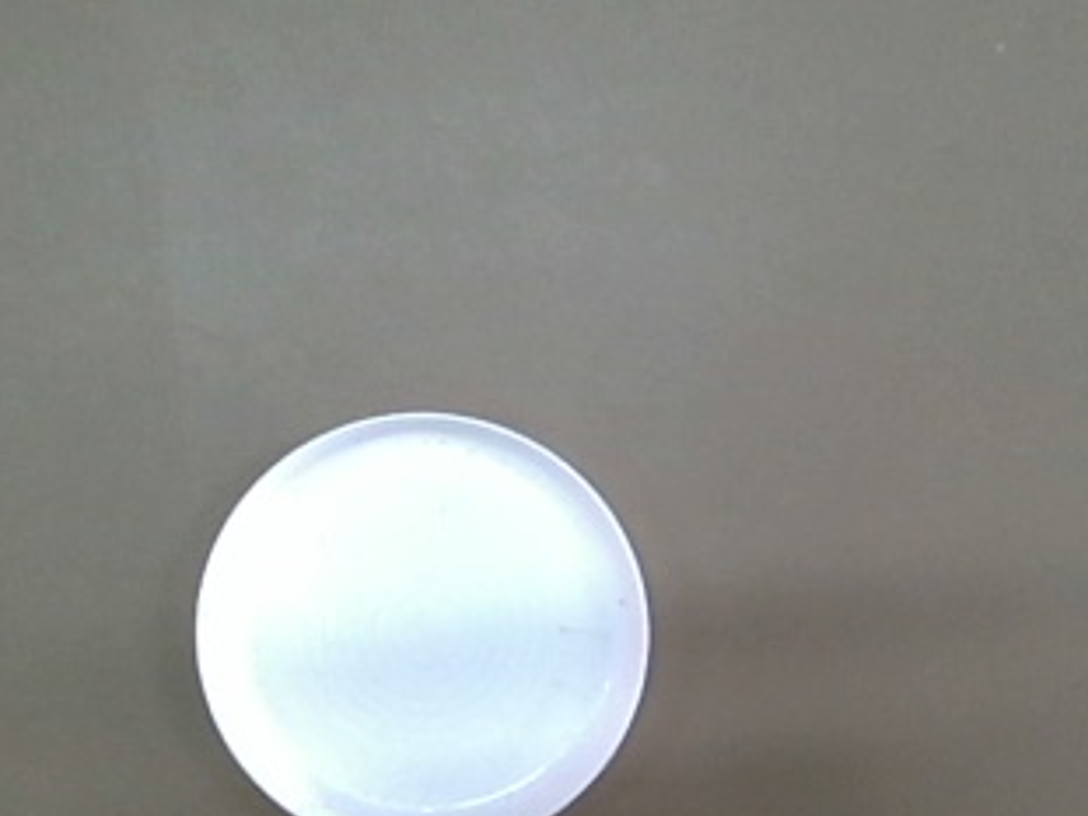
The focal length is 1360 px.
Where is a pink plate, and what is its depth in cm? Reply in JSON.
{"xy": [425, 628], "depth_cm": 57.5}
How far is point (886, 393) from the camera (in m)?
0.576
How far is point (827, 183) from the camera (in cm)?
56.2
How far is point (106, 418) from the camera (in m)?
0.556
